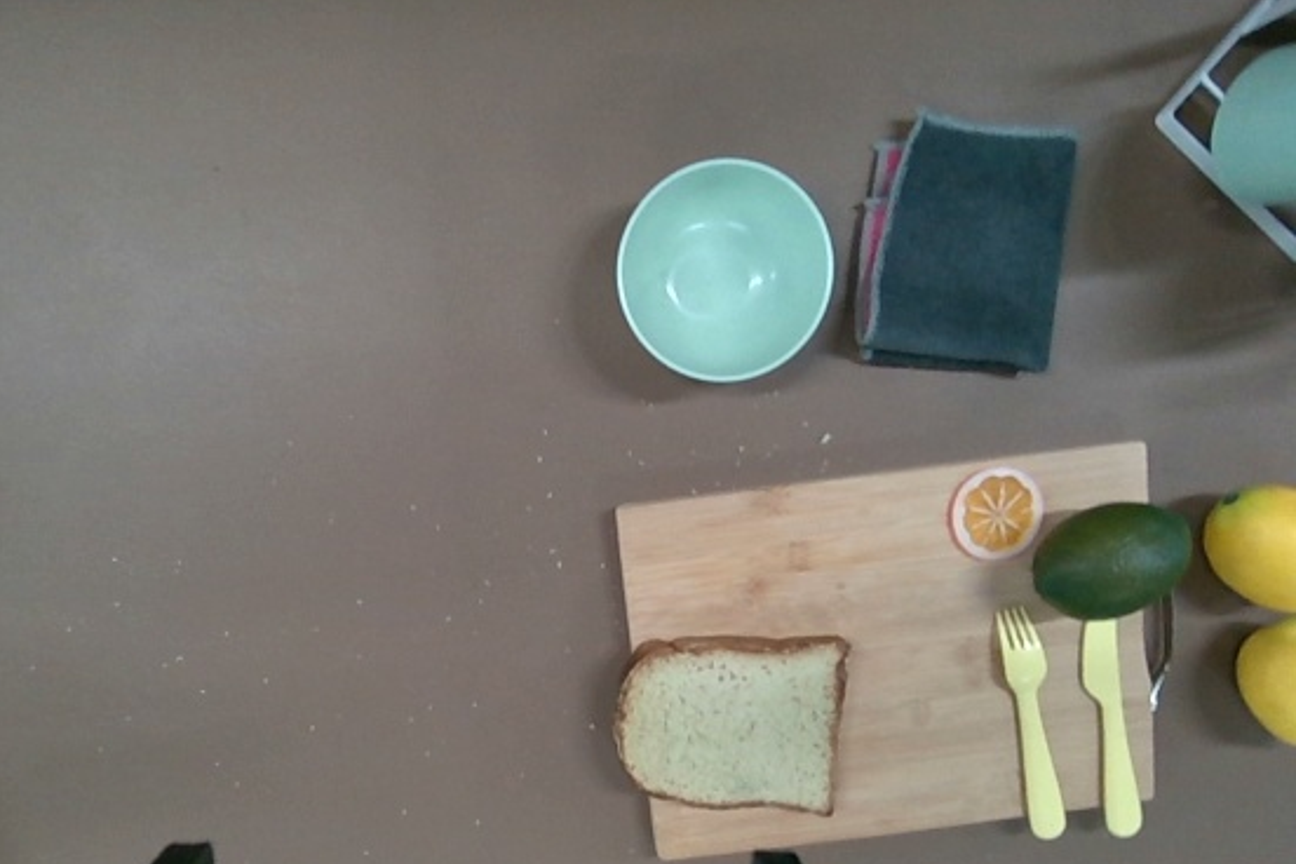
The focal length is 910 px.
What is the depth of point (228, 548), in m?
0.588
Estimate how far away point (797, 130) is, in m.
0.540
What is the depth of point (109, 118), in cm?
54.6
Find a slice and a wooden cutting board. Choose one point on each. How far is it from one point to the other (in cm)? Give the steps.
Slice: pixel (729, 719), depth ≈ 56.7 cm
Wooden cutting board: pixel (855, 559), depth ≈ 56.8 cm
Difference in the image plane ≈ 12.8 cm
Depth difference = 56.8 - 56.7 = 0.1 cm
Straight-line distance = sqrt(difference in the image plane^2 + depth difference^2) = sqrt(12.8^2 + 0.1^2) = 12.8 cm
